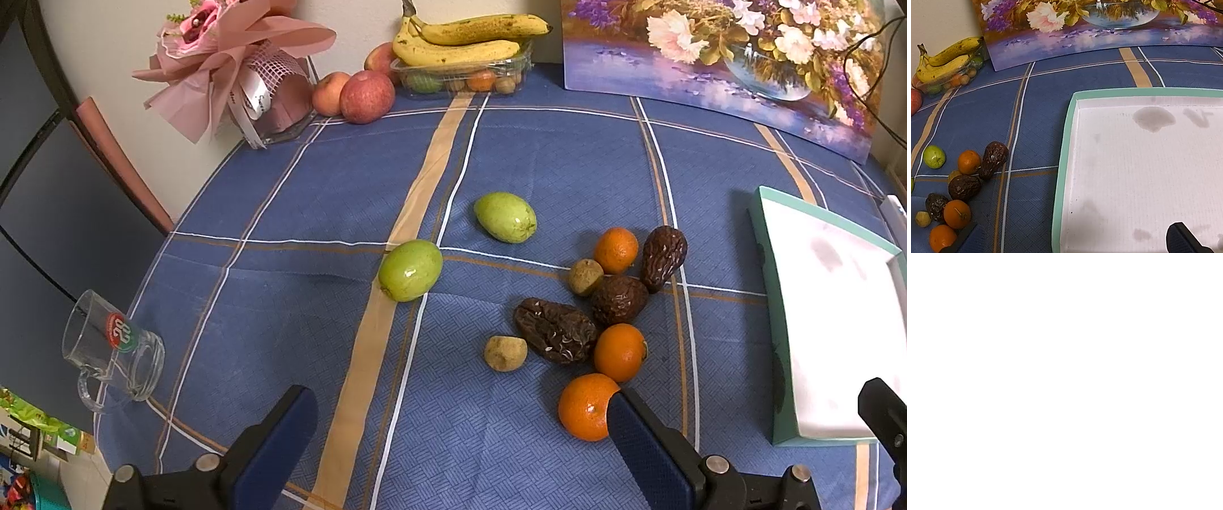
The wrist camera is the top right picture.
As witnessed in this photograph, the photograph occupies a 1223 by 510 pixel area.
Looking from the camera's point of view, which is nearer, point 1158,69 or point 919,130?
point 1158,69

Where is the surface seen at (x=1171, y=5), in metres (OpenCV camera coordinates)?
(0.222, -0.280, 0.378)

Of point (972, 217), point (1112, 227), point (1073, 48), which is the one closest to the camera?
point (1112, 227)

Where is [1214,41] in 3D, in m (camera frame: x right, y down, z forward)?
(0.352, -0.227, 0.404)

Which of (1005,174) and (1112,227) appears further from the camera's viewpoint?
(1005,174)

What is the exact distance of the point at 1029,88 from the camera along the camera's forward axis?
392 millimetres

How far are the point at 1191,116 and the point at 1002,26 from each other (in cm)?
41.7

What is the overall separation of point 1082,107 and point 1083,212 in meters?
0.158

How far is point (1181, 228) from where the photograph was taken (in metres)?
0.082

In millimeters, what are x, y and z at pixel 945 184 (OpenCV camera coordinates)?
(-186, 81, 279)

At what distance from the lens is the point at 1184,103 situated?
0.288m

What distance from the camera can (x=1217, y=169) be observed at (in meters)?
0.207

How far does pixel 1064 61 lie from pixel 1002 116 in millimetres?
180

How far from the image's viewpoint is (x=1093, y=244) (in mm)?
183

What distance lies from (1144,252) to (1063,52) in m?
0.419

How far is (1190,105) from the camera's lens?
0.942 ft

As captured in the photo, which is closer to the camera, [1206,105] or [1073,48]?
[1206,105]

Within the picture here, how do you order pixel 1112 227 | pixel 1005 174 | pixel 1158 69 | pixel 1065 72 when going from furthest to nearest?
1. pixel 1065 72
2. pixel 1158 69
3. pixel 1005 174
4. pixel 1112 227

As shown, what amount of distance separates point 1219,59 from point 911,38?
31.80 inches

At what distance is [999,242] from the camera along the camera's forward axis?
8.00 inches

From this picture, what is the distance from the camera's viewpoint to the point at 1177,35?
16.34 inches

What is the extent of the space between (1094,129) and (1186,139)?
12.5 cm

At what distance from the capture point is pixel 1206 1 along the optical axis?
1.160 ft
